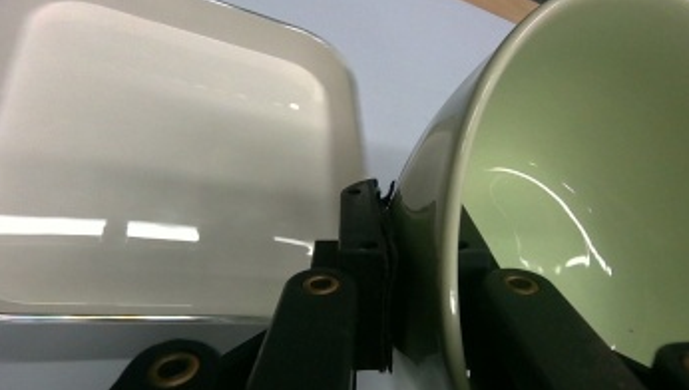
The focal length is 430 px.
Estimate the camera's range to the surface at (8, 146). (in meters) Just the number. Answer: 0.153
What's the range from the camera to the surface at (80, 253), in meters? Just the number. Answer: 0.149
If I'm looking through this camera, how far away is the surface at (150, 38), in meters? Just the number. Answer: 0.203
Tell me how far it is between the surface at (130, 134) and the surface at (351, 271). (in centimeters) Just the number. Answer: 13.6
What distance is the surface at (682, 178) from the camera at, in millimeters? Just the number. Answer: 149
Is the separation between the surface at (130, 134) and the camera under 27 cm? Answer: yes
